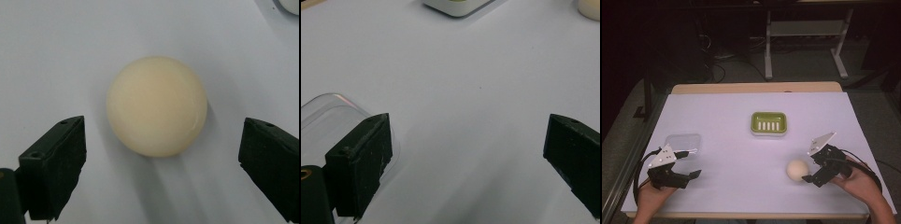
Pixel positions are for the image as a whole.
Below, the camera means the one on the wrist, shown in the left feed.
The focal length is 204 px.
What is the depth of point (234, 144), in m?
0.154
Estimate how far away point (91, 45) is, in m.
0.170
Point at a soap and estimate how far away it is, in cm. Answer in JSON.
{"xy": [157, 105], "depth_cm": 12.9}
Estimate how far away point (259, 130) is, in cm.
8.3
